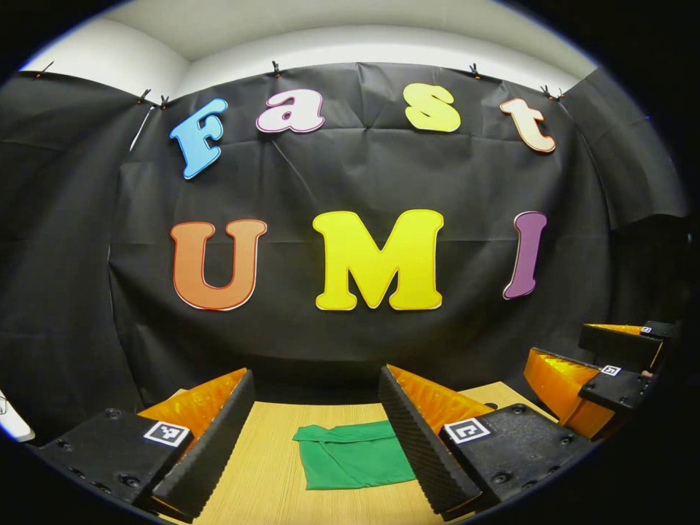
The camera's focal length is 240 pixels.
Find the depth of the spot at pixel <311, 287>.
approximately 47.2 centimeters

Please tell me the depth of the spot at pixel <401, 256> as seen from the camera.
approximately 47.9 centimeters

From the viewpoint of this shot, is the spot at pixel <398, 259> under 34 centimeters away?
no

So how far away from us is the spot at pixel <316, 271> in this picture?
approximately 47.2 centimeters

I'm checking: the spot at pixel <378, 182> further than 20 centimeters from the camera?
yes

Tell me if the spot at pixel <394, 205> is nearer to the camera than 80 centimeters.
yes

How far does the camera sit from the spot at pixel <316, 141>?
approximately 44.4 centimeters

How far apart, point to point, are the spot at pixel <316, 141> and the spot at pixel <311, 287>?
approximately 36.0 centimeters

